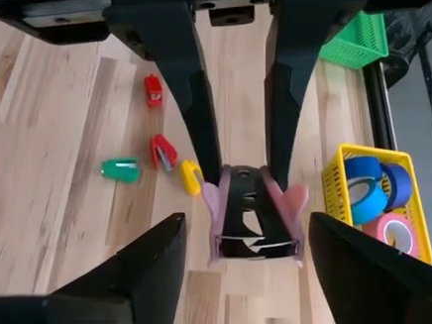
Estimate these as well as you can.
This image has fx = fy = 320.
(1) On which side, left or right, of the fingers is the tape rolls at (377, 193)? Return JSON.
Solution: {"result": "right"}
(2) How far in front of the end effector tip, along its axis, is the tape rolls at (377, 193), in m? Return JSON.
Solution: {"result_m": 0.245}
